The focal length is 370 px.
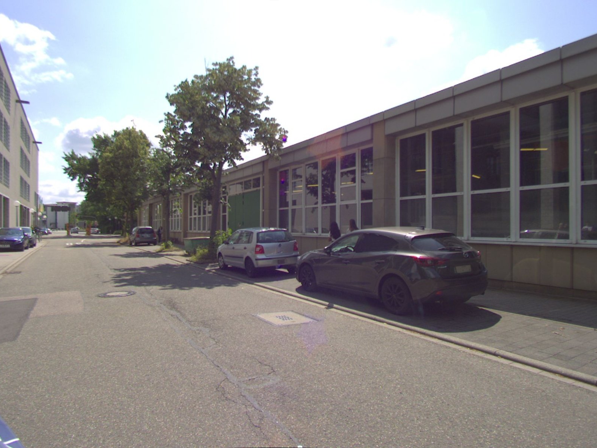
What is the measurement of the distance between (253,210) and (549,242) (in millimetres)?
14373

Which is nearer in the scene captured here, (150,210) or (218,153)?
(218,153)

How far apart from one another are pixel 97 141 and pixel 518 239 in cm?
6763

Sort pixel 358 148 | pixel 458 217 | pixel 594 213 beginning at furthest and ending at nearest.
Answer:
pixel 358 148 → pixel 458 217 → pixel 594 213

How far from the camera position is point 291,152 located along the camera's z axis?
16.0 m

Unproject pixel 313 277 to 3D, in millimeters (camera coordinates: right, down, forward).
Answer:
(324, 1173, 8415)

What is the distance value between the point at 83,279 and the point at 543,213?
40.9 ft

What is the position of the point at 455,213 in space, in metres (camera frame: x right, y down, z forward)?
(4.58, -0.29, 11.20)

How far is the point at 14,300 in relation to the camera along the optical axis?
735cm

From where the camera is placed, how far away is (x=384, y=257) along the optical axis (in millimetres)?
6770

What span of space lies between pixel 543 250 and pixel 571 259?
0.51 m

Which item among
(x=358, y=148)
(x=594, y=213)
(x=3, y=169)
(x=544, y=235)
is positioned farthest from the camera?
(x=3, y=169)

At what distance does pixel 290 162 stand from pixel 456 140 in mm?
7234

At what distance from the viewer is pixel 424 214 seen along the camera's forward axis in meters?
12.0

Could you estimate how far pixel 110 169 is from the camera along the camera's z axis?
32.8 m

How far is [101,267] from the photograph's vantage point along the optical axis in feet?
44.4

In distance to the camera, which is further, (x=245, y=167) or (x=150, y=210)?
(x=150, y=210)

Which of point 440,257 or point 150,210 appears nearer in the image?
point 440,257

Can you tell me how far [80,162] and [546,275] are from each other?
63719mm

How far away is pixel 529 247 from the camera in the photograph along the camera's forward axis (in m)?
8.47

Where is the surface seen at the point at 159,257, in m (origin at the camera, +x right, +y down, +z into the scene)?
(-7.22, 1.70, 18.87)

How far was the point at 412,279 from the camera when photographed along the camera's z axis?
6.12m

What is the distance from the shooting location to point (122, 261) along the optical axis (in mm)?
16204
